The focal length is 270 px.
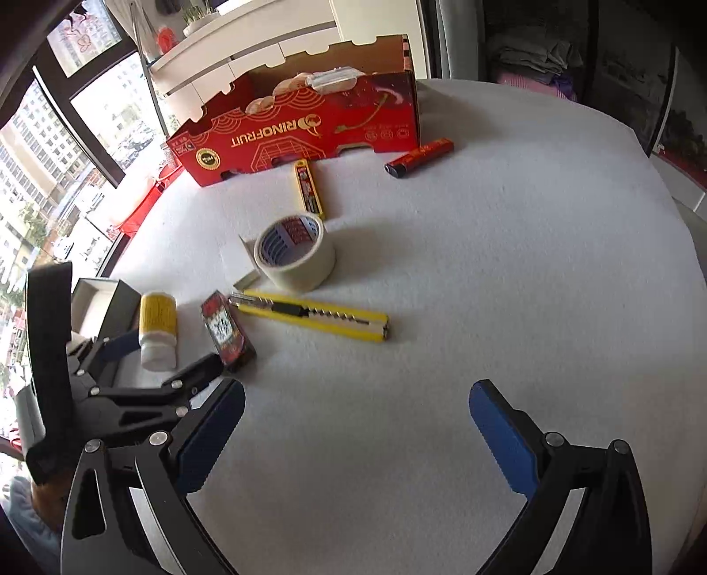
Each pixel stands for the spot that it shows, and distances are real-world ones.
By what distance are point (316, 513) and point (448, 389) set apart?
0.11 m

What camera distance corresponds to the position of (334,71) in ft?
0.77

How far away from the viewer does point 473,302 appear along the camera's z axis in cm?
15.9

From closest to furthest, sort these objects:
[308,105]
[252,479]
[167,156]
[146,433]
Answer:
1. [146,433]
2. [252,479]
3. [308,105]
4. [167,156]

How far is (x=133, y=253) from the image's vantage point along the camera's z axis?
286 millimetres

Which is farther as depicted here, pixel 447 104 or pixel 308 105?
pixel 447 104

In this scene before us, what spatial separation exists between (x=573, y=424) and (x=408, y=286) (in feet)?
0.46

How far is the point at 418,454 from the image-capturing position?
128 millimetres

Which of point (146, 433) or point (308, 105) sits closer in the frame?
point (146, 433)

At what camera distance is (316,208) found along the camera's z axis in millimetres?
214

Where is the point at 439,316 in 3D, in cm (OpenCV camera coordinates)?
(5.0, 0.9, 16.0)

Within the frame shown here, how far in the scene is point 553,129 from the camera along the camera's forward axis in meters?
0.22

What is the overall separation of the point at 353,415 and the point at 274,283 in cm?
11.3

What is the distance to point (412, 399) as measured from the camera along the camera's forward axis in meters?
0.14

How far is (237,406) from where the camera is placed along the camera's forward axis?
0.10m

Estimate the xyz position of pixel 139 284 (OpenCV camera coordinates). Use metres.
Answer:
(-0.261, -0.022, 0.250)

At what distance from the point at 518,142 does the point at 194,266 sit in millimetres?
362

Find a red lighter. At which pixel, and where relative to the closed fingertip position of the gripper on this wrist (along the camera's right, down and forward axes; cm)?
(420, 157), offset (5.6, -16.7, 8.8)
